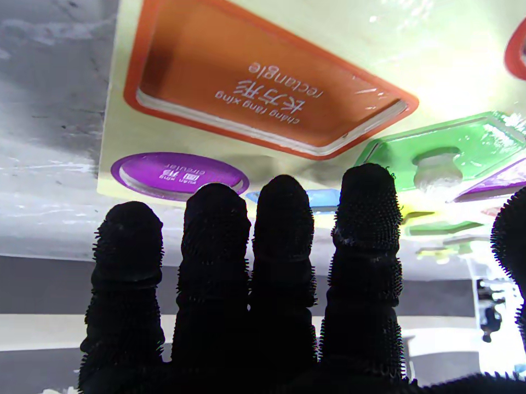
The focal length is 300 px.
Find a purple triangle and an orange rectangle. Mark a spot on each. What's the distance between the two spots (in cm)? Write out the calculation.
Purple triangle: at (524, 172), depth ≈ 11.0 cm
Orange rectangle: at (267, 92), depth ≈ 6.8 cm
Gap across the image ≈ 9.5 cm
Depth gap = 11.0 - 6.8 = 4.2 cm
Straight-line distance = √(gap across the image² + depth gap²) = √(9.5² + 4.2²) = 10.4 cm
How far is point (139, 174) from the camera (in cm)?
10.8
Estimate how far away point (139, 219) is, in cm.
9.4
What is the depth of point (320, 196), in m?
0.132
